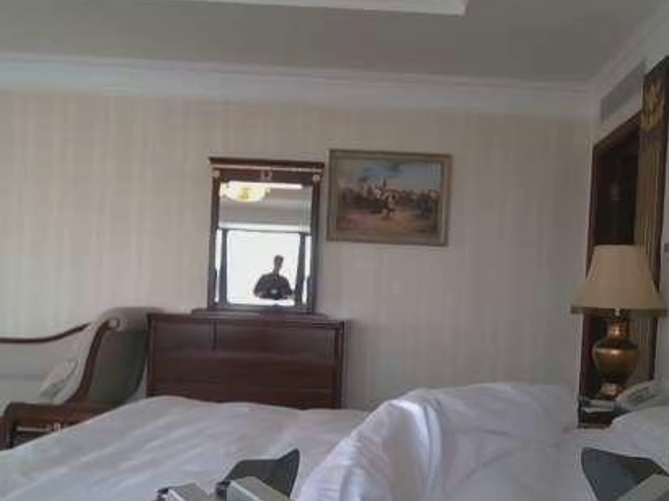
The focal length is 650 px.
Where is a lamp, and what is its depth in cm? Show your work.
Pixel: (619, 286)
Edges: (598, 245), (635, 365)
Size in pixels = sqrt((635 - 598)^2 + (365 - 245)^2) = 126 px
Physical size ≈ 58.0 cm
Distance = focal length * physical size / size in pixels = 650 * 58.0 / 126 = 299.2 cm
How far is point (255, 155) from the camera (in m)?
4.23
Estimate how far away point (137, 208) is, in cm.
421.2
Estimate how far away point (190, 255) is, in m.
4.23
